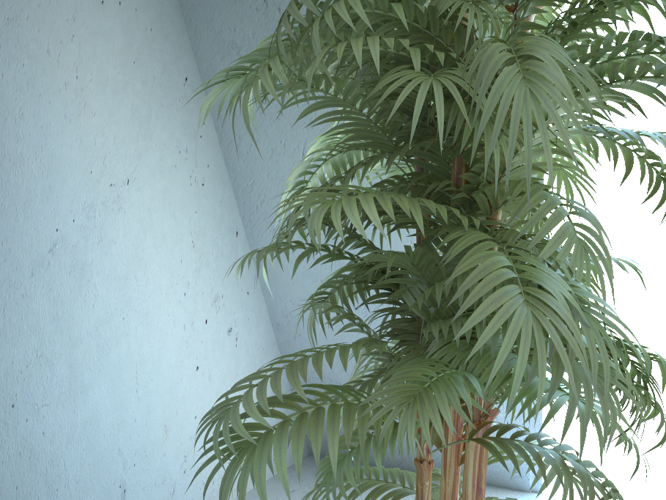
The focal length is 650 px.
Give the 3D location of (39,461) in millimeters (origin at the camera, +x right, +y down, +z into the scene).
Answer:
(-735, 530, 1627)

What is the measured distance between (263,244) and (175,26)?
0.87m

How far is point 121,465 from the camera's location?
75.6 inches

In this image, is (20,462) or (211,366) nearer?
(20,462)

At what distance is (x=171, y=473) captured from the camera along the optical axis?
7.08 ft

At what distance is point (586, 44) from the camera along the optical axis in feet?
3.52

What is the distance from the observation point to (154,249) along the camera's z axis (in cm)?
203

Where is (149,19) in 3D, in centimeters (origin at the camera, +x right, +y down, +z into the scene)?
(-55, -69, 196)

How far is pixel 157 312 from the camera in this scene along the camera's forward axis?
6.73ft

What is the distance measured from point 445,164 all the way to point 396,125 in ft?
0.37

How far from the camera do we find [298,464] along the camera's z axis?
2.68 feet

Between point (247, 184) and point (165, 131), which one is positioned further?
point (247, 184)

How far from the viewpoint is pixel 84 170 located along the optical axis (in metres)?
1.73

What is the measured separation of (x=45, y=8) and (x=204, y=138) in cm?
75

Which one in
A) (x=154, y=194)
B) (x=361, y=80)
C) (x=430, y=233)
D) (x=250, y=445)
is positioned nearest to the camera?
(x=250, y=445)

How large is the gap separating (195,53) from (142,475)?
4.49 ft

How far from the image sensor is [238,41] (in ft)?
6.88

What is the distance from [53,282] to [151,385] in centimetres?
54

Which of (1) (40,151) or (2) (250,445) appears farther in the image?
(1) (40,151)

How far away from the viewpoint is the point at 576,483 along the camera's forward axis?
1.42m

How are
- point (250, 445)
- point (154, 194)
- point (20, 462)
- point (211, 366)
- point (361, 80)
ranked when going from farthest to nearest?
point (211, 366) → point (154, 194) → point (20, 462) → point (361, 80) → point (250, 445)

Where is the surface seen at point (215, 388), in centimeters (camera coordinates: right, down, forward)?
(-43, 51, 239)

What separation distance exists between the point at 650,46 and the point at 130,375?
5.24 ft
